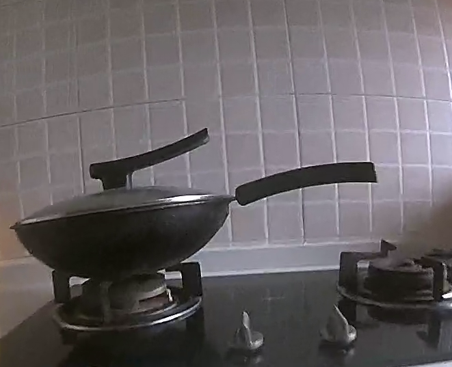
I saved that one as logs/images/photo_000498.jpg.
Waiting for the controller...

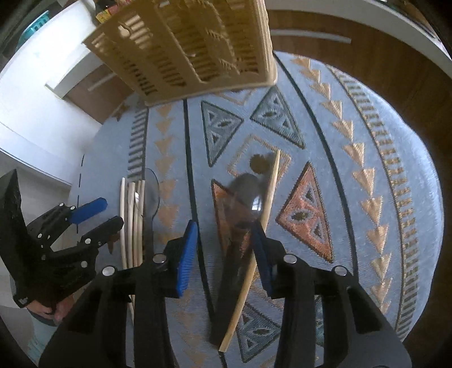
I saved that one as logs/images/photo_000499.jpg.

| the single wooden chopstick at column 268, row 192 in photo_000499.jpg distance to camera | 141 mm |
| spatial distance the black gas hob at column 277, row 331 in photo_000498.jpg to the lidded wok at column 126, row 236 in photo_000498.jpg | 204 mm |
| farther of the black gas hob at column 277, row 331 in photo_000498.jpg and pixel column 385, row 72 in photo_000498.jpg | pixel column 385, row 72 in photo_000498.jpg |
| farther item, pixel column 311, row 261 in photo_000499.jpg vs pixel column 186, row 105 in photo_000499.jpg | pixel column 186, row 105 in photo_000499.jpg |
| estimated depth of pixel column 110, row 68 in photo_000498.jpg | 847 mm |
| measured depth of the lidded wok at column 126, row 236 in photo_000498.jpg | 457 mm |
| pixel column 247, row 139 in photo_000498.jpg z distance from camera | 852 mm |
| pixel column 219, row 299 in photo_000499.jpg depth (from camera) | 128 mm |
